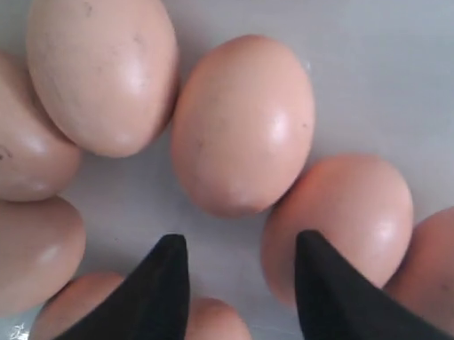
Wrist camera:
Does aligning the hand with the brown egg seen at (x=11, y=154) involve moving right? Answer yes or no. no
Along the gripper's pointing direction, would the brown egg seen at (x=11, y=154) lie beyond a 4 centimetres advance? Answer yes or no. no
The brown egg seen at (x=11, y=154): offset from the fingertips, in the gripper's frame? 6.8 centimetres to the left; 2.5 centimetres up; 2.1 centimetres forward
